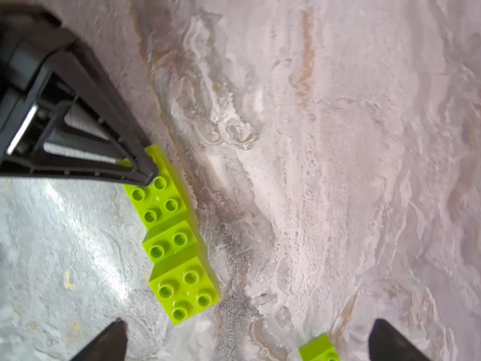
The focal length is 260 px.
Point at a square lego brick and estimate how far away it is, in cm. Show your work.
Location: (185, 284)
Edge pixels: (171, 256), (200, 311)
Apparent size = sqrt((200 - 171)^2 + (311 - 256)^2) = 62 px
True size: about 3.6 cm
Distance = focal length * true size / apparent size = 260 * 3.6 / 62 = 15.1 cm
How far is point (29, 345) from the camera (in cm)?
22.5
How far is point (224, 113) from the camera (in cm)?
21.8
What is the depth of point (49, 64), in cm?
11.5
